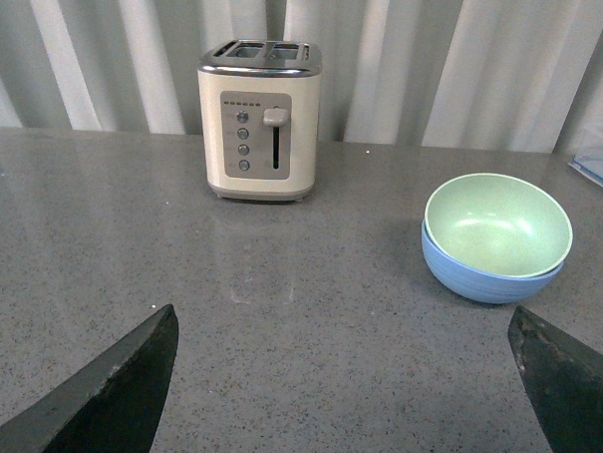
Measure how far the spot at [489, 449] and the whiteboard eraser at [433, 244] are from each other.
not found
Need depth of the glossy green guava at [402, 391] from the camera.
glossy green guava not visible
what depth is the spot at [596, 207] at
58.9 cm
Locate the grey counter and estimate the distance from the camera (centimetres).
[283, 310], 37.5 cm
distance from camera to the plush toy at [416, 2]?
not found
